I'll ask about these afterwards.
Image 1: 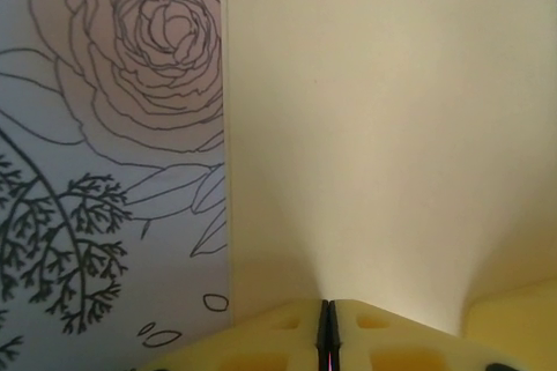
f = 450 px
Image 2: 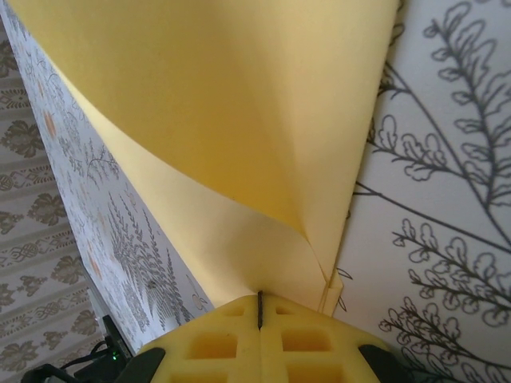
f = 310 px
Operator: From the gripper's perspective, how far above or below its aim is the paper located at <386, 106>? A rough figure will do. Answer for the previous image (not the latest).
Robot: up by 4 cm
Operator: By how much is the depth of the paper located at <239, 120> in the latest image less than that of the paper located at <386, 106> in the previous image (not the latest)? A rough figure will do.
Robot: 3 cm
